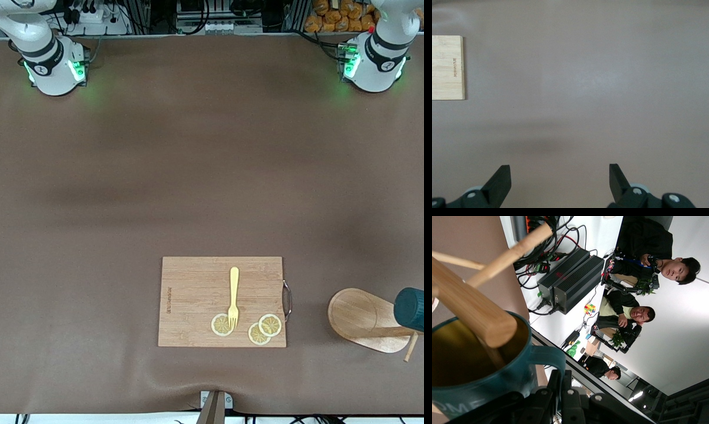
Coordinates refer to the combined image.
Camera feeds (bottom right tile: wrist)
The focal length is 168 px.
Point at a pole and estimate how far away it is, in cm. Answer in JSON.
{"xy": [471, 308], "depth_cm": 11.0}
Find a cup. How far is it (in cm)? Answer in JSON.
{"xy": [497, 385], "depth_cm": 10.4}
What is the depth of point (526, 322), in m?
0.14
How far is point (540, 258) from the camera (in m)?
0.50
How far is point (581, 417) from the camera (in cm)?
8.8
